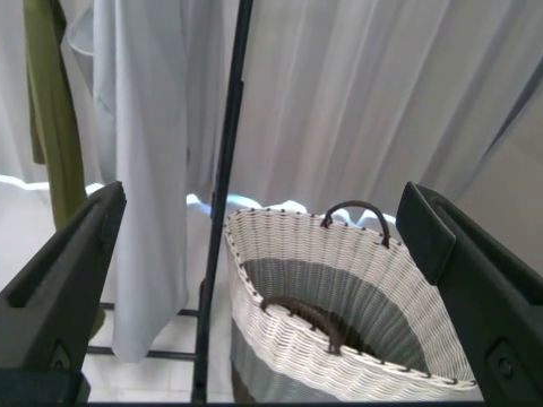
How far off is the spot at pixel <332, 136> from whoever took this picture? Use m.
1.40 m
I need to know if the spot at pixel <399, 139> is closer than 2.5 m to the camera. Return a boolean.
True
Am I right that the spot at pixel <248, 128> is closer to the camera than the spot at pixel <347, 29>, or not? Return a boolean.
False
